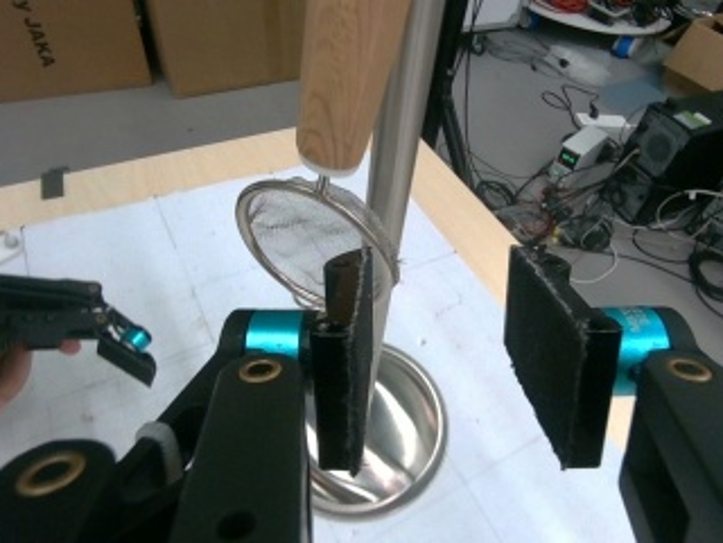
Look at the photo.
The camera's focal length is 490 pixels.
Taking depth into account, what's the distance between the spot at <71, 245> and the spot at <584, 44>? -> It's about 2.80 m.
How much deeper does the spot at <491, 37> sit in the image than the spot at <701, 331>? -> The spot at <491, 37> is 1.13 m farther back.
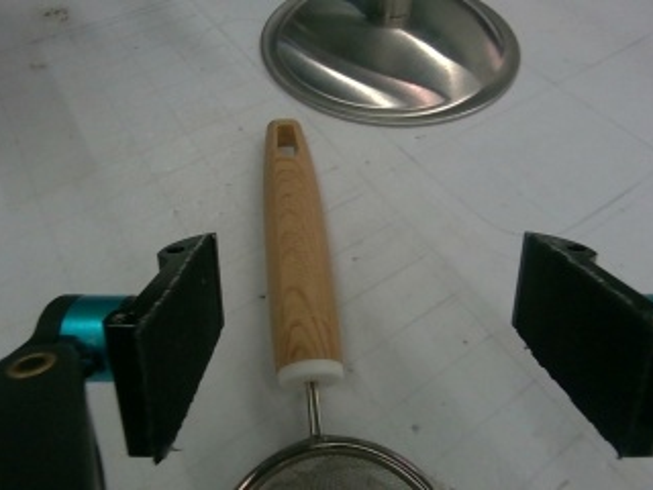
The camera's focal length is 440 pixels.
Taking depth into account, what's the distance between the spot at <447, 148> and the strainer at pixel <300, 254>? -> It's about 0.10 m.
How much deeper does the spot at <447, 148> sit in the image than the spot at <554, 421>? -> The spot at <447, 148> is 0.07 m farther back.
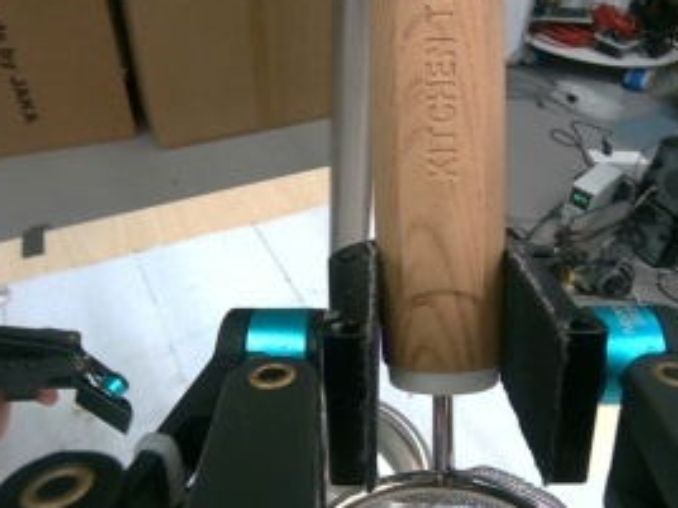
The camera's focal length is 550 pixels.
Taking depth into account, what's the distance between the spot at <497, 458> and the handle at pixel <436, 180>? -> It's about 0.38 m.
How much deeper does the spot at <588, 135> sit in the image than the handle at pixel <436, 180>? -> The spot at <588, 135> is 2.13 m farther back.
